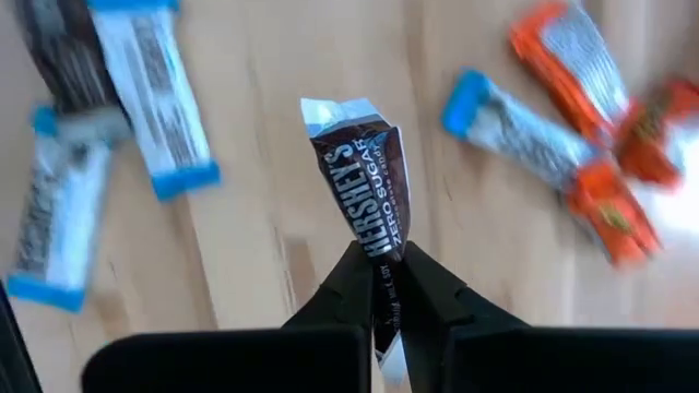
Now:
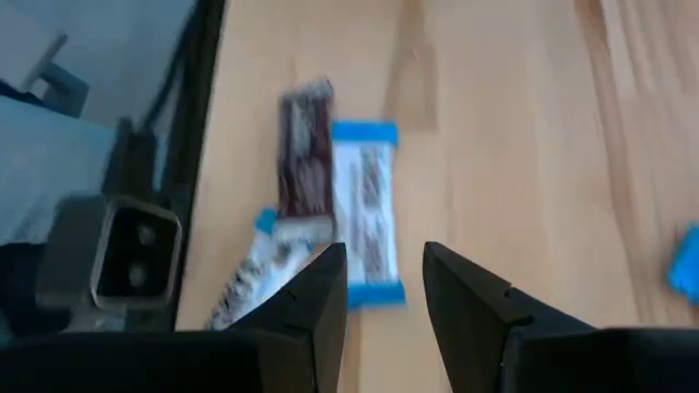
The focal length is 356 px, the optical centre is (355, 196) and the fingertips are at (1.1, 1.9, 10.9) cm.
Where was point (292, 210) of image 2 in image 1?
[69, 103]
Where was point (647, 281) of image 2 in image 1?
[429, 120]
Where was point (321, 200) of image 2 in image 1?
[99, 88]
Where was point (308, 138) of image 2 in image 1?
[58, 9]
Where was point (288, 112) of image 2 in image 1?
out of view
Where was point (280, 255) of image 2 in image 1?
[76, 159]
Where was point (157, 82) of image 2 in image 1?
out of view
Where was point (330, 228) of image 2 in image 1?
[124, 122]
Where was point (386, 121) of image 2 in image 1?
out of view
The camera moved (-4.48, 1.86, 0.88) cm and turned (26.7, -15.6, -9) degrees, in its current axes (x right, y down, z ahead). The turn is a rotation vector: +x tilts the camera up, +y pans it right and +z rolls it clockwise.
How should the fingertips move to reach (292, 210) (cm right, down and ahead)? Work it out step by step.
Match in image 1: (69, 103)
Lens distortion: small
With the camera's turn undone = (69, 103) rotated by (-26.7, 15.6, 9) degrees = (211, 244)
Disparity in x = 211 - 292 = -81 px
Pixels from centre = 211 - 355 = -144 px
Depth = (focal length * move right - pixels from centre * move ahead) / disparity = (356 * (-4.48) - (-144) * 0.88) / (-81) = (-1594.88 - (-126.72)) / (-81) = -1468.16 / (-81) = 18.1 cm
Right of the camera = (x - centre x) * depth / focal length = (292 - 355) * 18.1 / 356 = -3.2 cm
Down from the camera = (y - centre y) * depth / focal length = (210 - 196) * 18.1 / 356 = 0.7 cm
Offset = (right, down, depth) - fingertips = (-3.2, 0.7, 18.1) - (1.1, 1.9, 10.9) = (-4.3, -1.2, 7.2) cm
Is that point where the fingertips would close? no
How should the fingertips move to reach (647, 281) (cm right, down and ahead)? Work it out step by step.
Match in image 1: (429, 120)
Lens distortion: small
With the camera's turn undone = (429, 120) rotated by (-26.7, 15.6, 9) degrees = (542, 313)
Disparity in x = 542 - 647 = -105 px
Pixels from centre = 542 - 355 = 187 px
Depth = (focal length * move right - pixels from centre * move ahead) / disparity = (356 * (-4.48) - 187 * 0.88) / (-105) = (-1594.88 - 164.56) / (-105) = -1759.44 / (-105) = 16.8 cm
Right of the camera ~ 14.0 cm
Down from the camera ~ 4.0 cm
Offset = (right, down, depth) - fingertips = (14.0, 4.0, 16.8) - (1.1, 1.9, 10.9) = (12.9, 2.1, 5.9) cm
Is that point where the fingertips would close? no
